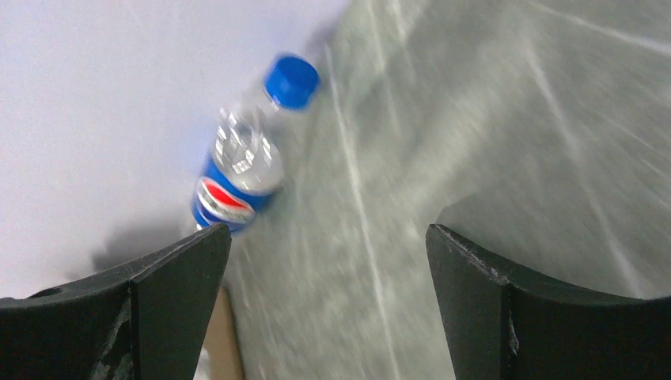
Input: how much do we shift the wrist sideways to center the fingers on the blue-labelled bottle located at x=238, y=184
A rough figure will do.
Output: left by 7 cm
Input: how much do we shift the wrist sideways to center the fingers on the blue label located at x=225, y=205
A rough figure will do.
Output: left by 8 cm
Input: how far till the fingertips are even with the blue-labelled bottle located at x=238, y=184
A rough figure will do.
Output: 8 cm
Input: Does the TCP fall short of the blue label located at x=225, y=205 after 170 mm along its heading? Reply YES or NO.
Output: NO
